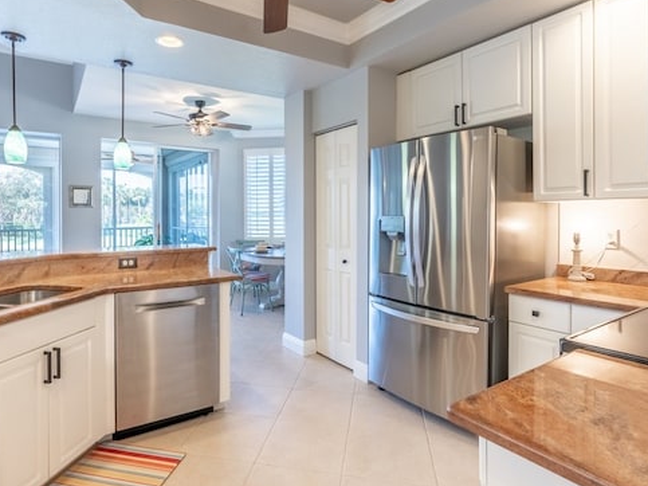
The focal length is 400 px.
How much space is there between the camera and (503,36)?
2.49 metres

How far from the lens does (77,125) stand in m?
5.05

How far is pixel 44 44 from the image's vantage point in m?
2.62

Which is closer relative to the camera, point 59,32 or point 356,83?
point 59,32

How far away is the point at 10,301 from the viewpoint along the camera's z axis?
217cm

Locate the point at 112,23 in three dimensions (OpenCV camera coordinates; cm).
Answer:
(-127, -132, 230)

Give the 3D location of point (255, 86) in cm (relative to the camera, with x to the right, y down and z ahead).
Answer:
(-62, -142, 356)

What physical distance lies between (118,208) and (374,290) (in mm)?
5638

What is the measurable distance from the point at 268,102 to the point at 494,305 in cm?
376

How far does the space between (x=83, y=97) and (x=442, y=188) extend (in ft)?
13.9

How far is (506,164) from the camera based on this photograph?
234 cm

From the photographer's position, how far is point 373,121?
3.09 metres

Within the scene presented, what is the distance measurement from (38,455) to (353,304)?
7.48 feet

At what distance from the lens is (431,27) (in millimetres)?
2454

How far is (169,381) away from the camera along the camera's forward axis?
2.43 meters

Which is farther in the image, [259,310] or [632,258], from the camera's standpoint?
[259,310]

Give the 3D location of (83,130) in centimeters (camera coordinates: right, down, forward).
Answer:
(-318, -148, 511)

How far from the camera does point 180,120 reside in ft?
18.7

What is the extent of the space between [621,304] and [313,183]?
2.48 metres

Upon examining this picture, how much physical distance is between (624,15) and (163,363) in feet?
10.2

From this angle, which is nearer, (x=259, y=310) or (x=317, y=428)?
(x=317, y=428)

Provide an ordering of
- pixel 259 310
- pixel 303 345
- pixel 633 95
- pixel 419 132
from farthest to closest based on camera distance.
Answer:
1. pixel 259 310
2. pixel 303 345
3. pixel 419 132
4. pixel 633 95

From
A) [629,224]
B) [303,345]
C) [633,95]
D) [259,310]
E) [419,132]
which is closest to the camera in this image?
[633,95]
